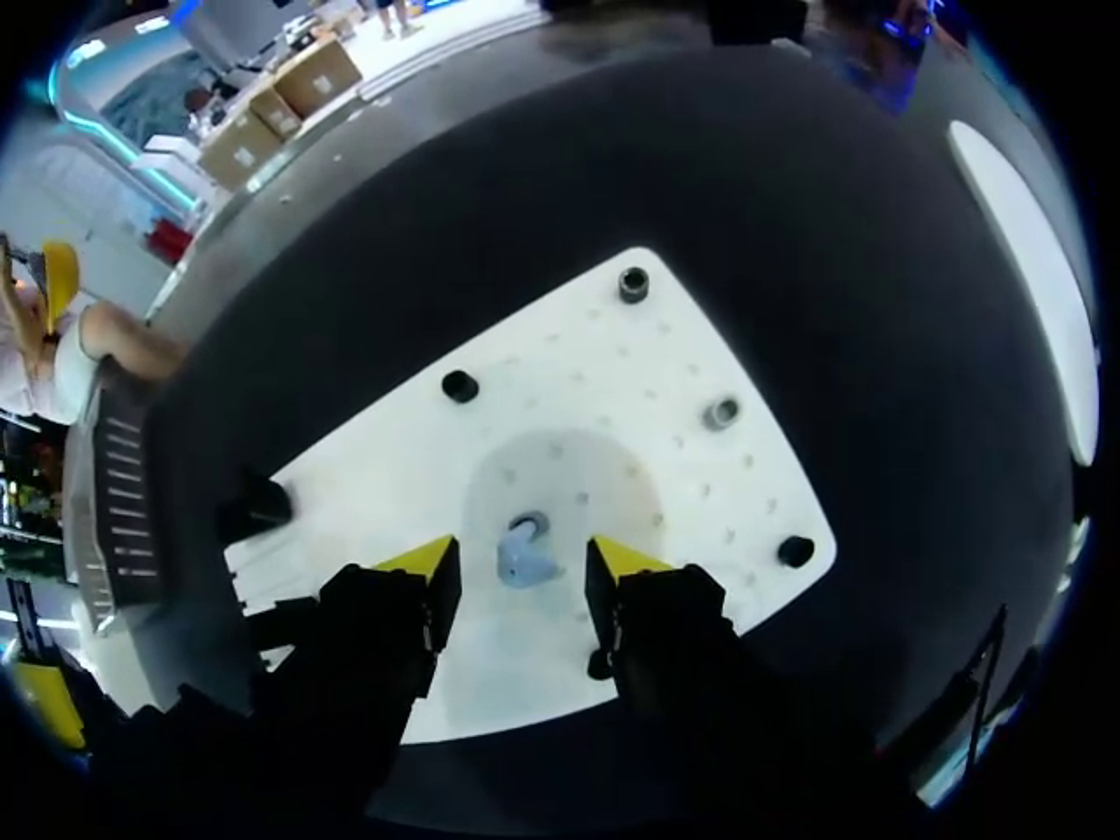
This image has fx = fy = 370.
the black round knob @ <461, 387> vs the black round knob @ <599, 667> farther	the black round knob @ <461, 387>
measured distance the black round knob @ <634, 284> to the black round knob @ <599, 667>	0.147 meters
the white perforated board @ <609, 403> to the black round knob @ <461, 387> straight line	0.056 meters
